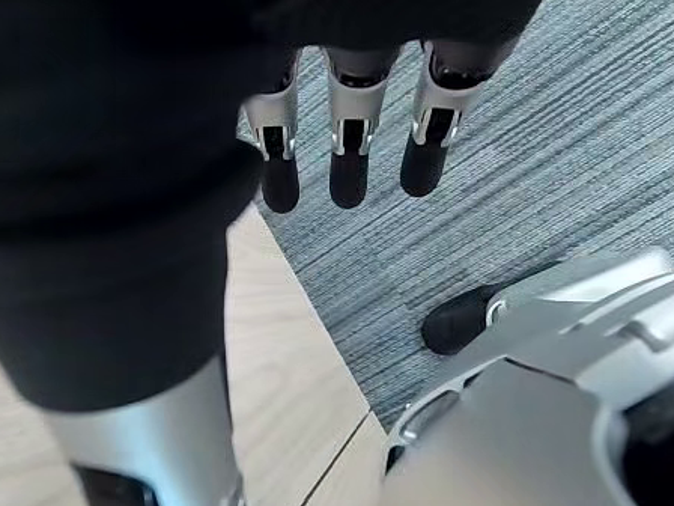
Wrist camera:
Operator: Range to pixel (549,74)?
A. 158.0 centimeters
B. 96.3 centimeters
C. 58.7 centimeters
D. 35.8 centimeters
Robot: C
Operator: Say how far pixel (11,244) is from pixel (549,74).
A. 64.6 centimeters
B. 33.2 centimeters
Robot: A
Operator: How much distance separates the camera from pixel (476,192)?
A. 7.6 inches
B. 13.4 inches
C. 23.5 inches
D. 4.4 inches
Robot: C
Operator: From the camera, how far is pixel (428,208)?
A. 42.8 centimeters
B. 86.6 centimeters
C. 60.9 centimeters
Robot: C
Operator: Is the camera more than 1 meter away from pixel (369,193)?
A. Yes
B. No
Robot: B
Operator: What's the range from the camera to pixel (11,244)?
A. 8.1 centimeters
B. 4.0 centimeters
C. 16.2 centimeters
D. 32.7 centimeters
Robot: B
